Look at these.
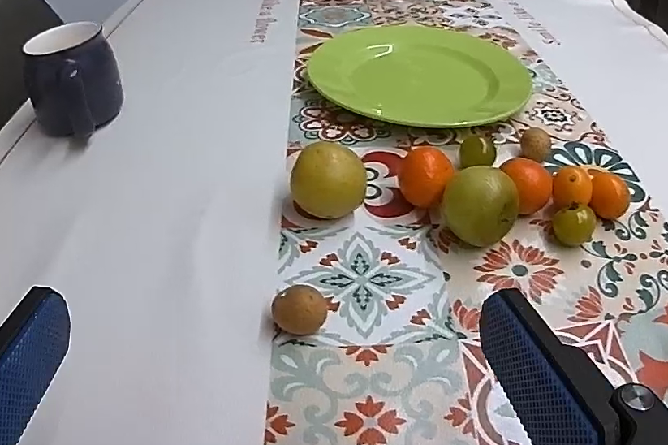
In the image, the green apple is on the right.
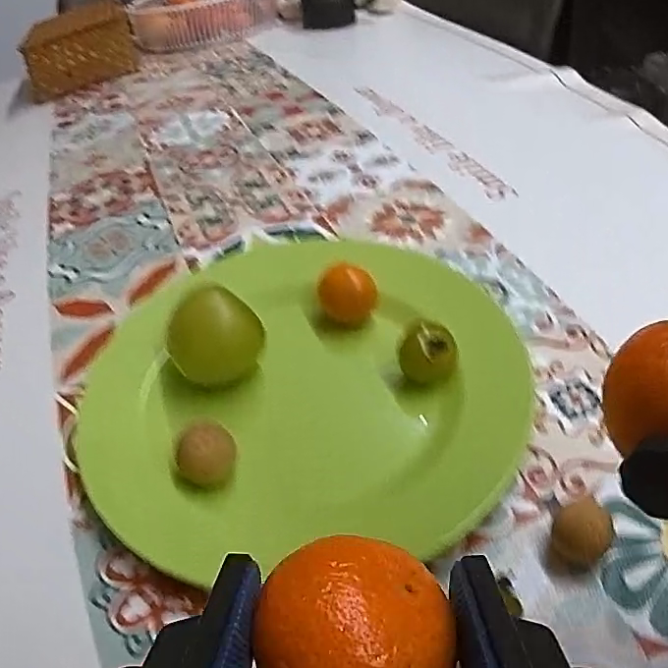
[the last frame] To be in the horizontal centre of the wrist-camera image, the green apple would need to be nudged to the right.
